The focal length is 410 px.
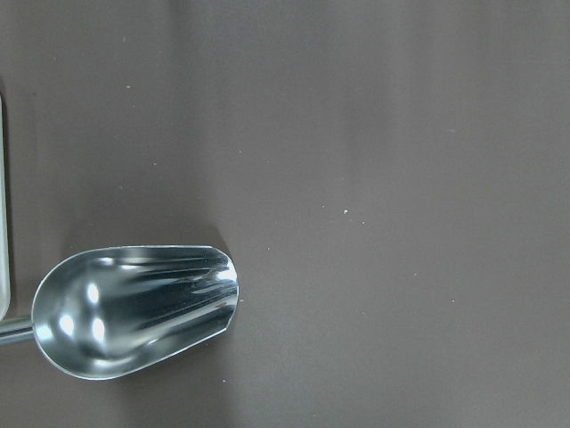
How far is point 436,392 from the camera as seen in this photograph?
0.35 meters

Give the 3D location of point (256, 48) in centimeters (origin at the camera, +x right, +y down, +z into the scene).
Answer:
(-2.4, -13.0, 32.6)

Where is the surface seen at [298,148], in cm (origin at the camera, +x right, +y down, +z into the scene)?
(1.0, -5.2, 33.3)

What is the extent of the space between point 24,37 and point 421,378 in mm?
426

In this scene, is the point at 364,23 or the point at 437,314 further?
the point at 437,314

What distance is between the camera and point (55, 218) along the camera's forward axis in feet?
1.09

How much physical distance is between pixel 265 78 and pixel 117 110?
0.395 ft

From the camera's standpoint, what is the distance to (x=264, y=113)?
33.0cm

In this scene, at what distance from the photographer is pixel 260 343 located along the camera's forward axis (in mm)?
345

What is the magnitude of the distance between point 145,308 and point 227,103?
0.563 ft

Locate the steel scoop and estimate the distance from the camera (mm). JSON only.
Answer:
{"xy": [134, 308], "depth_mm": 314}

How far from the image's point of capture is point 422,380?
35.2 cm

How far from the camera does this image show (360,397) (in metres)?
0.35

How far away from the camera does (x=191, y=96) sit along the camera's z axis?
327 millimetres

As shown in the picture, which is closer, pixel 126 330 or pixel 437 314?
pixel 126 330

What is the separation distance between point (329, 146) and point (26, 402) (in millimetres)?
330

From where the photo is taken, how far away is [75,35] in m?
0.32
